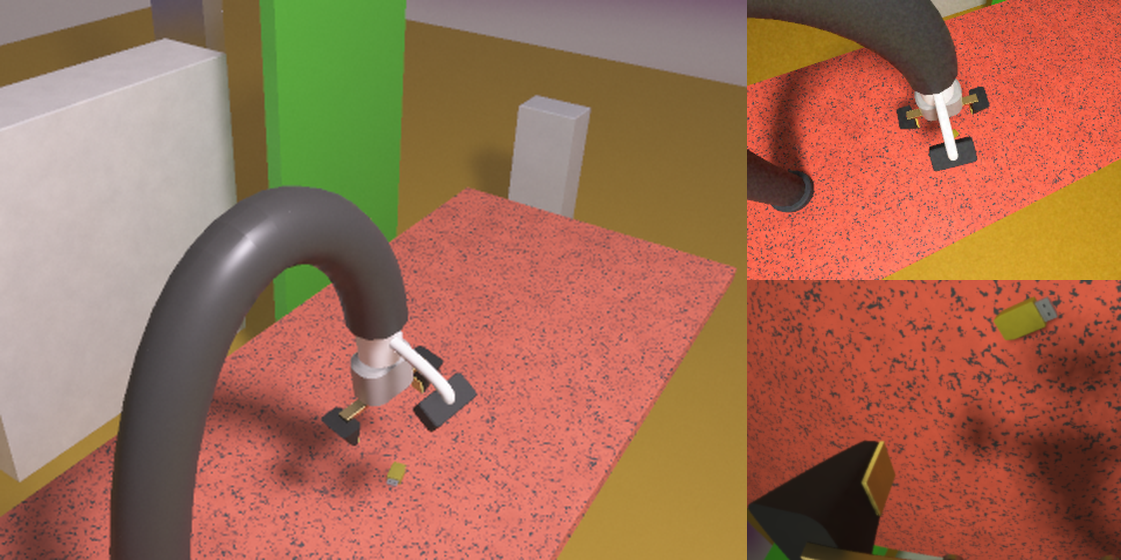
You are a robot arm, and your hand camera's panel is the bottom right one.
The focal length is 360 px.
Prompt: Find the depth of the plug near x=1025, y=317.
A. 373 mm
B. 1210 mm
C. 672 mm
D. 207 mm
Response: D

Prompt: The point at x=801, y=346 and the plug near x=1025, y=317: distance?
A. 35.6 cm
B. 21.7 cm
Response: B

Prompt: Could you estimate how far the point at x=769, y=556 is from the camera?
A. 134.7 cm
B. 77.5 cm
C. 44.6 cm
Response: A

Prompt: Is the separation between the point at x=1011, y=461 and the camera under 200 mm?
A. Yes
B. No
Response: B

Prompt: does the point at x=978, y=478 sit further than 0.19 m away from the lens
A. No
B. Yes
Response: B

